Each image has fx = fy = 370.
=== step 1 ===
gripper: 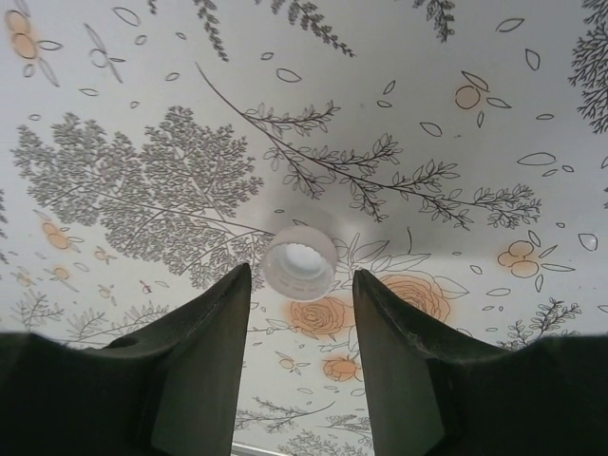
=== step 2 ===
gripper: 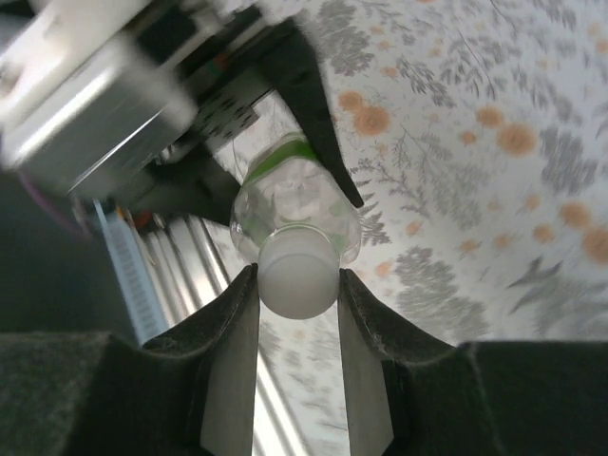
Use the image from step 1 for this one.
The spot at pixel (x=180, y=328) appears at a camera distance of 3.3 in.
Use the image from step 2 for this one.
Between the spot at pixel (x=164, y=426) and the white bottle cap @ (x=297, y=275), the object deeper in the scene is the white bottle cap @ (x=297, y=275).
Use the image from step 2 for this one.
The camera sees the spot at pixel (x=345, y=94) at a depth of 19.8 in.
